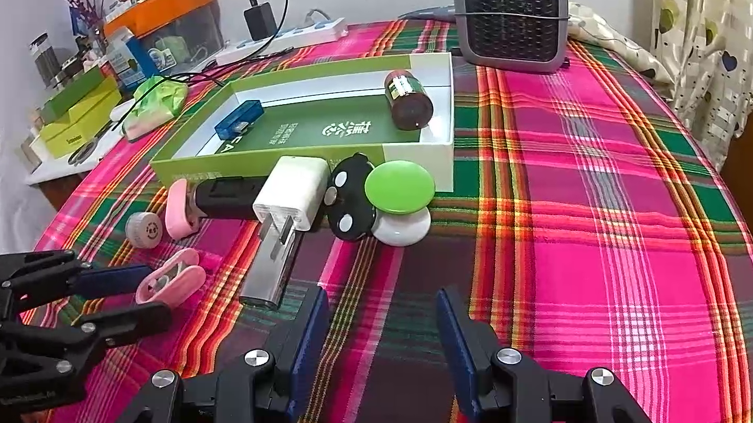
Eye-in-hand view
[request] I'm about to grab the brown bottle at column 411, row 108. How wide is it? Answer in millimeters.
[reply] ~27mm
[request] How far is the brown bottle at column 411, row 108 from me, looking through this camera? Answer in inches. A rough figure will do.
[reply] ~9in
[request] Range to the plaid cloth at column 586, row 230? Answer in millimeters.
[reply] ~151mm
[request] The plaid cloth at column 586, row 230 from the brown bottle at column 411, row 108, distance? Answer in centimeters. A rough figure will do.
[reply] ~14cm
